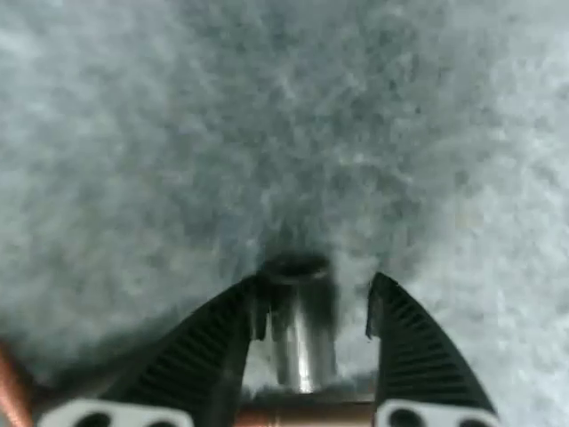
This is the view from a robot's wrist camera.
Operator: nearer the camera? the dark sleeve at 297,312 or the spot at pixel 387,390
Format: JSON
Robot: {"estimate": "spot at pixel 387,390"}
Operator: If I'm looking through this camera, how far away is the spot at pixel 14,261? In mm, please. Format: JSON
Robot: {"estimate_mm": 109}
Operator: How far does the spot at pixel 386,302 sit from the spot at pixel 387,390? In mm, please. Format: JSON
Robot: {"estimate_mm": 28}
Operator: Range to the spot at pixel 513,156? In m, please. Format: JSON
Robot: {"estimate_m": 0.119}
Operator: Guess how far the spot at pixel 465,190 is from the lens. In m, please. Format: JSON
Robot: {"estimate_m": 0.120}
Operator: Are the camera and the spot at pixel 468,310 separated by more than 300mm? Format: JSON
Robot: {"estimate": false}
